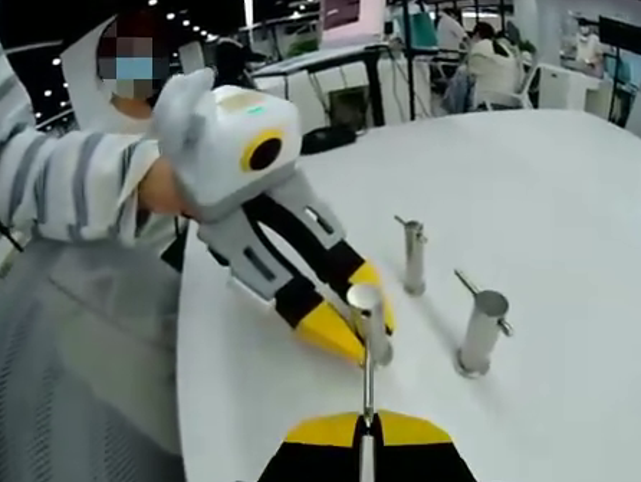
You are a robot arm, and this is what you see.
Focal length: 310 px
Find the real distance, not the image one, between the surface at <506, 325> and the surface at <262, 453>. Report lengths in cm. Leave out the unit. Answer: 16.5
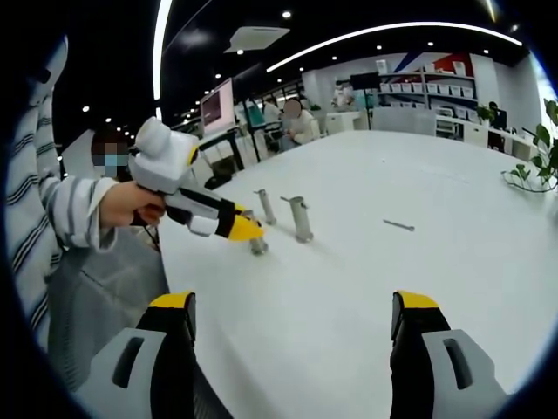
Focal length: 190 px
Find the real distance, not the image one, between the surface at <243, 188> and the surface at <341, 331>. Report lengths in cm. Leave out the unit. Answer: 46.4
